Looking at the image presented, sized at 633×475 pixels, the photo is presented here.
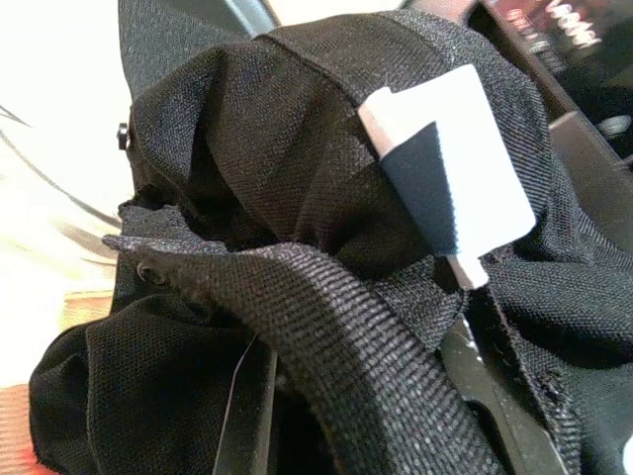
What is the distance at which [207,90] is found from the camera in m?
0.10

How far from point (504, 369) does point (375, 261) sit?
3.4cm

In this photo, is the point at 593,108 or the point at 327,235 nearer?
the point at 327,235

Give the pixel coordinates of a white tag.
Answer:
(449, 168)

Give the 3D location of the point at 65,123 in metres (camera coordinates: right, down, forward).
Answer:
(-0.211, -0.100, 0.327)

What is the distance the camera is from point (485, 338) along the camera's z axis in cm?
8.1

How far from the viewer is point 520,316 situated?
91 millimetres

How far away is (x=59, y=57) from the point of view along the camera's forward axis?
28.9cm

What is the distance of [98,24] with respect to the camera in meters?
0.26

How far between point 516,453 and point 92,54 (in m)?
0.34

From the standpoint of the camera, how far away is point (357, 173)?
0.07 metres

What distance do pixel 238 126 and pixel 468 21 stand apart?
0.791ft

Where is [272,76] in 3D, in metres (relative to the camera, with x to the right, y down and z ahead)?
(-0.010, -0.039, 0.092)

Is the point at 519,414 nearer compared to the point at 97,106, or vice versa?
the point at 519,414

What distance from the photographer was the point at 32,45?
291 mm

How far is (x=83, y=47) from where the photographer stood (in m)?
0.28

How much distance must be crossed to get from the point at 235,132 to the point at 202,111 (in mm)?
15
